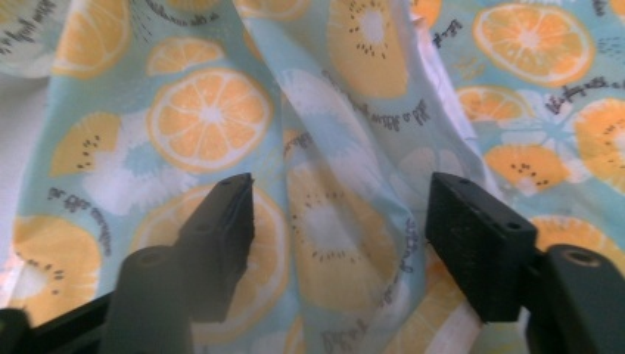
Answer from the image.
* **the bag located at (x=207, y=111) depth:** 14.3 centimeters
* **nearer item, the spot at pixel (x=556, y=33) vs the spot at pixel (x=24, y=283):** The spot at pixel (x=24, y=283)
* **the spot at pixel (x=263, y=252) distance to camera:** 10.4 centimeters
* **the spot at pixel (x=211, y=157) range from camera:** 13.2 centimeters
